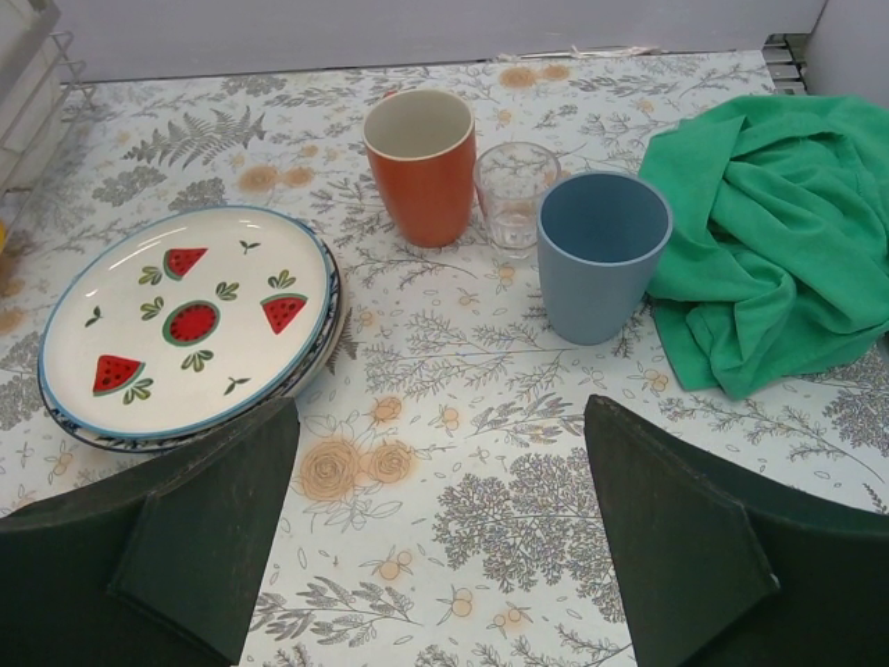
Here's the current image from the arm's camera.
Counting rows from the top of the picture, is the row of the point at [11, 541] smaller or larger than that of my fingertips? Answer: Larger
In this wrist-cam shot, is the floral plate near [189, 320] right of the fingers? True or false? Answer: False
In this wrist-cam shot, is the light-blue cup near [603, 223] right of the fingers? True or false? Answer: True
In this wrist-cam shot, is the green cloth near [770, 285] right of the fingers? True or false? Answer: True
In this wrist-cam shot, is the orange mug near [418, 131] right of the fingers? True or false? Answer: False
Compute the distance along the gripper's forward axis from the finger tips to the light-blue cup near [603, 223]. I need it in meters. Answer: Approx. 0.21 m
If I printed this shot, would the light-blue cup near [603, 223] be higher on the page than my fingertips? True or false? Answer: True
